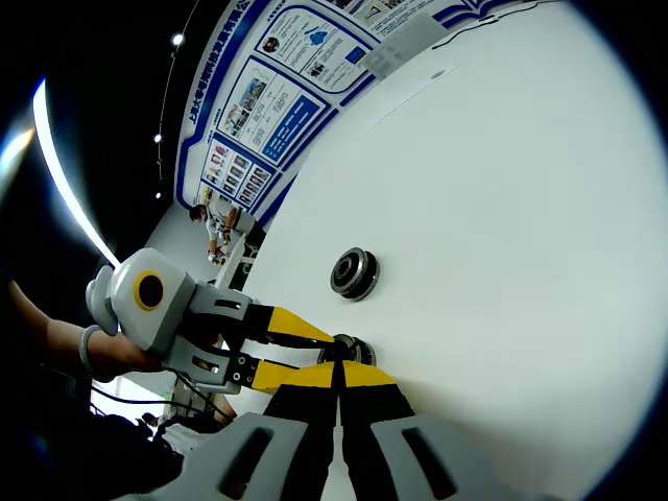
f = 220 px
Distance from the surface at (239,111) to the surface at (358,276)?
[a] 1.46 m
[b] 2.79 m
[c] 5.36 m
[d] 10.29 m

b

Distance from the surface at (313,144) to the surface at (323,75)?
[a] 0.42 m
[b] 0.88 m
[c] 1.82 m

b

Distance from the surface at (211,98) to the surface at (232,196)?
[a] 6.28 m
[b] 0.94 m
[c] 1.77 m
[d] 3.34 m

c

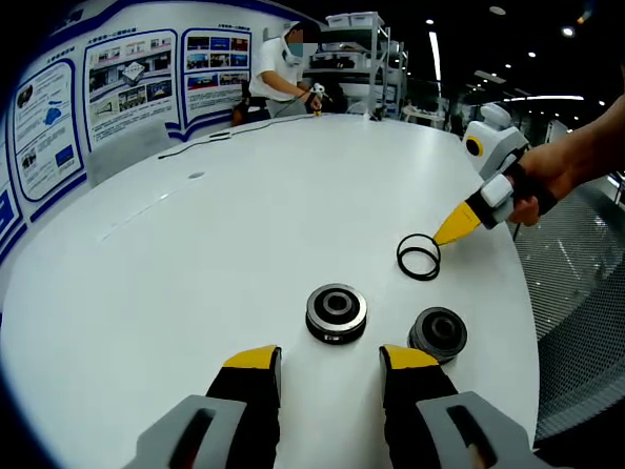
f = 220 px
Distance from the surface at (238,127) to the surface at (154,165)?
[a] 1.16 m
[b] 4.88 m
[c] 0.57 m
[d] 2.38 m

c

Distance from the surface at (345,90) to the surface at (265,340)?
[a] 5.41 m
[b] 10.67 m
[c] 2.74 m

c

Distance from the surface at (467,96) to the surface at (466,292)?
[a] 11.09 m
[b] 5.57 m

b

